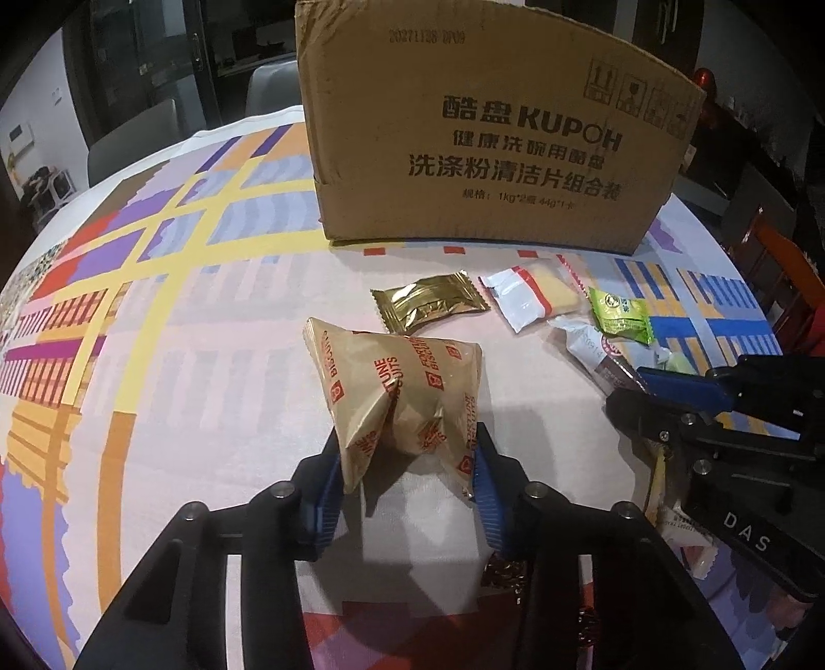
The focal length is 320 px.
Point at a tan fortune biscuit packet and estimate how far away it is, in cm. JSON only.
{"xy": [405, 394], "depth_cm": 8.8}
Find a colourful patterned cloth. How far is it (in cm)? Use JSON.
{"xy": [159, 380], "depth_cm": 13.9}
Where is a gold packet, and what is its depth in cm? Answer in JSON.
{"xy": [431, 299], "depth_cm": 15.5}
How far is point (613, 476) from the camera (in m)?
0.12
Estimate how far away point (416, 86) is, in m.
0.11
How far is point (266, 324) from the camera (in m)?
0.16
